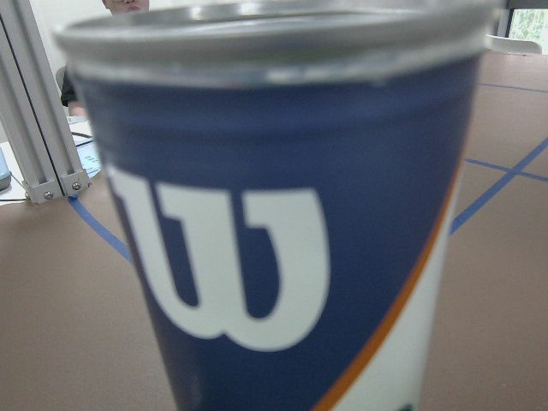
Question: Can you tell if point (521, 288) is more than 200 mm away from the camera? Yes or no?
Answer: Yes

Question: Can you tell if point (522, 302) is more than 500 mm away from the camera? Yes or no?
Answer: No

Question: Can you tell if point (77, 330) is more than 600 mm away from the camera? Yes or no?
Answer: No

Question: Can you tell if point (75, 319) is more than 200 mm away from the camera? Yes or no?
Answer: Yes

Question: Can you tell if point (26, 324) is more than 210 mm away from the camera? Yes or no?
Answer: Yes

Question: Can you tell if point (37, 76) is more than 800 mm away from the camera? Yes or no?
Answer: No

